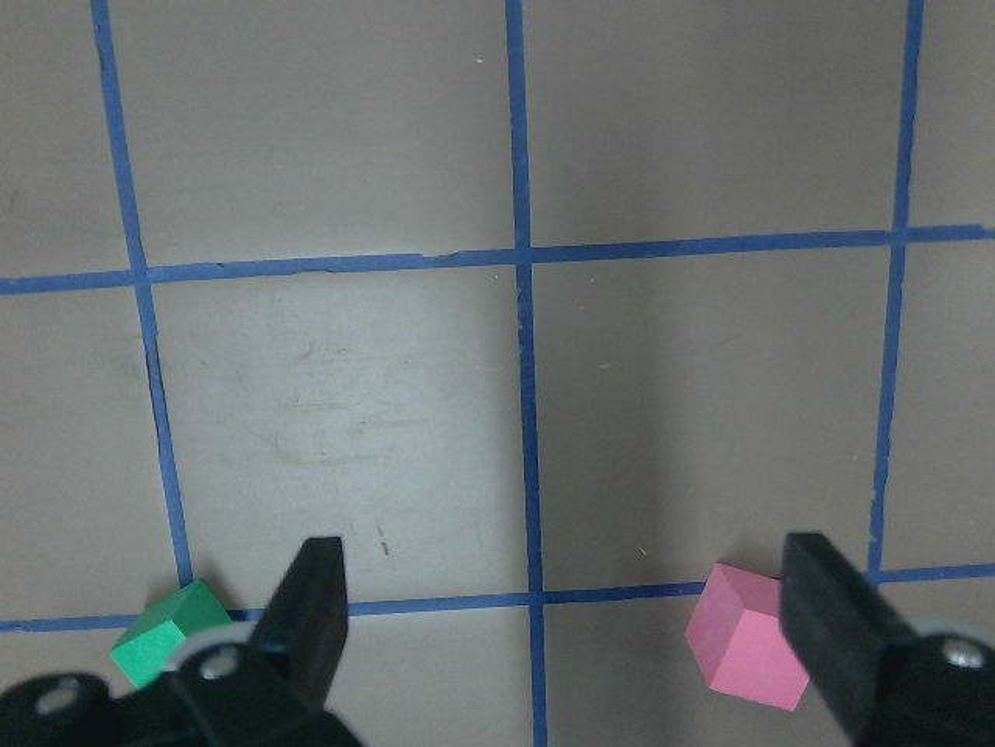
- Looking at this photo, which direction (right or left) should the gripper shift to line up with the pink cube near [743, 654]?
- Right
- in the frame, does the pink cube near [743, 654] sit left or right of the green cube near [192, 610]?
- Right
